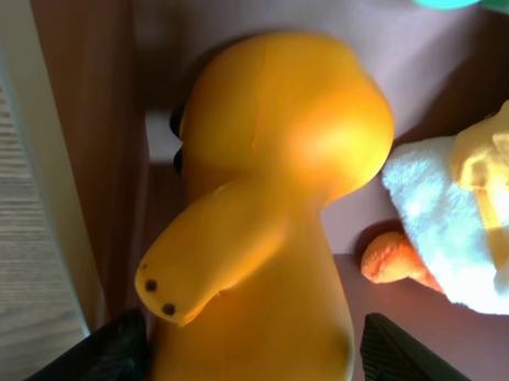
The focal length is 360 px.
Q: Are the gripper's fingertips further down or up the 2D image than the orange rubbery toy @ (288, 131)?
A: In the 2D image, the gripper's fingertips appear further down.
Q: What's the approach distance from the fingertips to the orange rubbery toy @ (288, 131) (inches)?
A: The orange rubbery toy @ (288, 131) is 1.0 inches ahead.
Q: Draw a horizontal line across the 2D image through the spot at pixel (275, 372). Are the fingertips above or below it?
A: The fingertips appear above the spot at pixel (275, 372) in the 2D image.
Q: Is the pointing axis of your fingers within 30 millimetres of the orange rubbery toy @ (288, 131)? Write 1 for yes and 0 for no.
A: 0
